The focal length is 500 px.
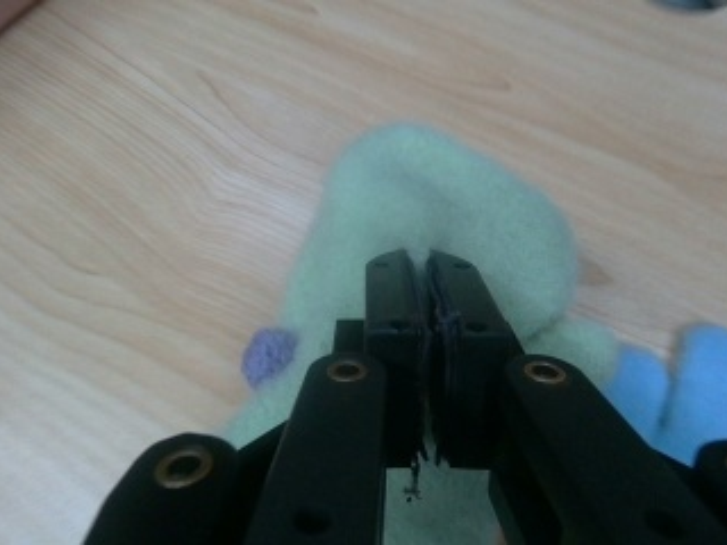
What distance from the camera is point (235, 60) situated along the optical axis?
22.3 centimetres

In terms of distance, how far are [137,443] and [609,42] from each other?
248 millimetres

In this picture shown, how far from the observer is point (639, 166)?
19.0 centimetres

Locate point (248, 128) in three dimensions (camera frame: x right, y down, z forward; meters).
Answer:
(-0.048, -0.061, 0.207)

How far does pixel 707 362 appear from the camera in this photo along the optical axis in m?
0.152

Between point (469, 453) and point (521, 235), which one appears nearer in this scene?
point (469, 453)

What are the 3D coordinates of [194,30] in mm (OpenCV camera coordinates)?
(-79, -114, 232)

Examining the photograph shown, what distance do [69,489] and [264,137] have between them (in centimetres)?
14.3

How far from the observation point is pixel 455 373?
0.229 ft

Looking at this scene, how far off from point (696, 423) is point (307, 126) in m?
0.173

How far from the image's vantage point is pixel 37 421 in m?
0.163

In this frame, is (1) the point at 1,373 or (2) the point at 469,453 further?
(1) the point at 1,373

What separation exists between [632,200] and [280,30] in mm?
170

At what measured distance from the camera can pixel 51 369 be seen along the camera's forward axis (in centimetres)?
17.0

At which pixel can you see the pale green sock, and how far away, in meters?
(421,214), 0.121 meters

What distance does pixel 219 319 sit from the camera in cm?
17.4

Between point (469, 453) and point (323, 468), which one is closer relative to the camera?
point (323, 468)

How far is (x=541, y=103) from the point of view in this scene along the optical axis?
0.671 ft
